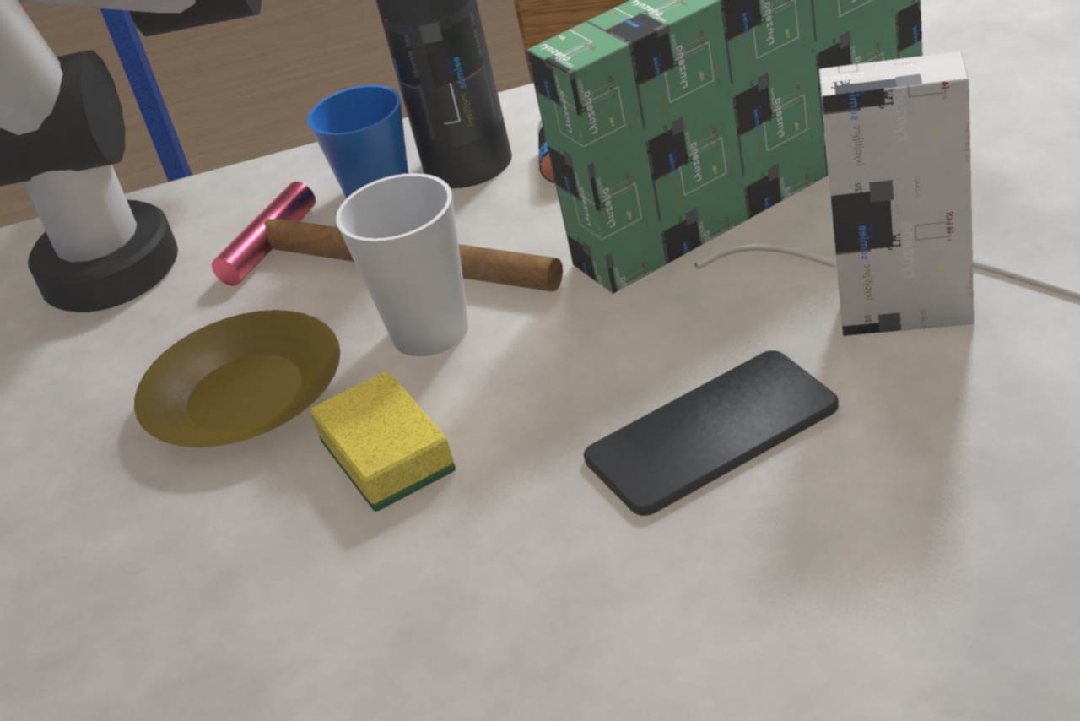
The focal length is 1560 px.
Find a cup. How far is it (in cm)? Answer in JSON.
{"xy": [409, 262], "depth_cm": 104.9}
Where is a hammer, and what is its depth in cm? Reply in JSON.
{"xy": [330, 244], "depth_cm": 121.3}
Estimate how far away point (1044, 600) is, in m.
0.837
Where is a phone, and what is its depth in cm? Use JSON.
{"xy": [709, 431], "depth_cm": 97.9}
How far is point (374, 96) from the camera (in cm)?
128.0
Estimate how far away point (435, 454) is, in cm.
99.2
